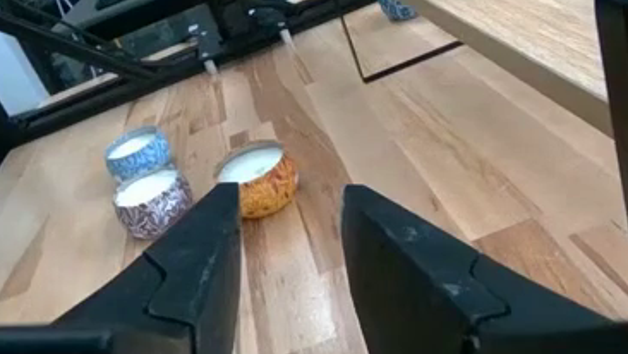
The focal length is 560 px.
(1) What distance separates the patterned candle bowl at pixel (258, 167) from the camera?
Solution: 41.1 centimetres
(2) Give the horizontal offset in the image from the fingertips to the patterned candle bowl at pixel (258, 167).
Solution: 0.4 centimetres left
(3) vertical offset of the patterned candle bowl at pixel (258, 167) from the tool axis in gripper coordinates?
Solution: 12.8 centimetres down
